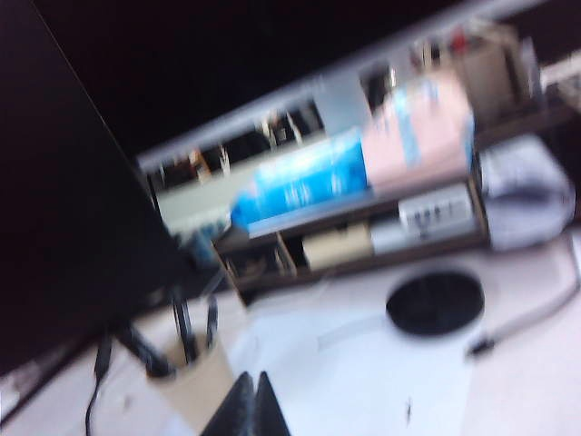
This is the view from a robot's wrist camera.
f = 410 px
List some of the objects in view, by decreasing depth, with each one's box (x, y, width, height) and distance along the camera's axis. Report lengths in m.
1. black monitor: [0, 0, 189, 375], 0.647 m
2. black cable: [85, 332, 27, 104], 0.643 m
3. beige box: [452, 25, 78, 99], 0.572 m
4. dark wooden desk shelf: [213, 176, 274, 127], 0.562 m
5. beige box: [302, 223, 71, 47], 0.539 m
6. blue plastic package: [231, 130, 137, 99], 0.504 m
7. black round disc: [386, 272, 98, 63], 0.447 m
8. pink package: [362, 71, 111, 122], 0.446 m
9. black pen: [172, 290, 26, 73], 0.392 m
10. black pen: [115, 323, 60, 55], 0.385 m
11. black cable: [467, 280, 114, 77], 0.378 m
12. beige pen cup: [150, 332, 84, 101], 0.368 m

